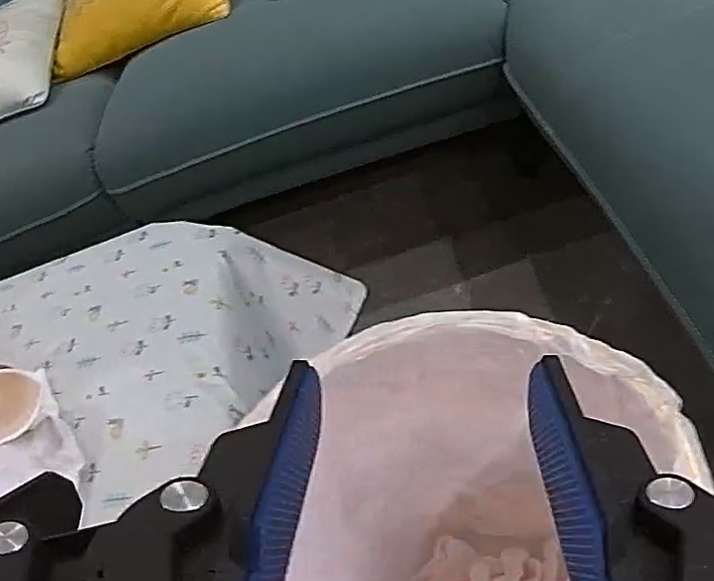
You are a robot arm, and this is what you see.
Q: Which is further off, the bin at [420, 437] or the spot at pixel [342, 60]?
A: spot at pixel [342, 60]
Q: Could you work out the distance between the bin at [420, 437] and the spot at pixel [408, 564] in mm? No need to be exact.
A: 129
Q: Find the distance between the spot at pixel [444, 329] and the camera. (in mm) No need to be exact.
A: 353
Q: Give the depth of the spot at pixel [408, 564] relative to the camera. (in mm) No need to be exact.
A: 460
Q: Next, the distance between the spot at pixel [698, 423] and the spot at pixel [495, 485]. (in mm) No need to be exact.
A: 442
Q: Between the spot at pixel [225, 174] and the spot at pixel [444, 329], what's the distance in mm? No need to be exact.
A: 670
